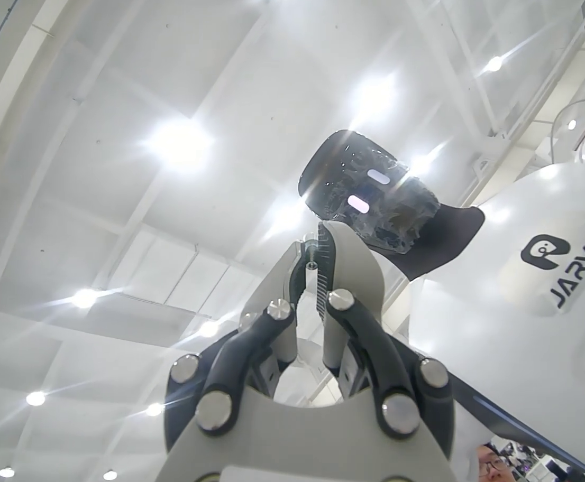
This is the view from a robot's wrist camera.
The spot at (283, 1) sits two hundred thirty-one centimetres from the camera.
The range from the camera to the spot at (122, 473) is four hundred forty-one centimetres.
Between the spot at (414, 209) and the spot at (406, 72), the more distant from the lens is the spot at (406, 72).
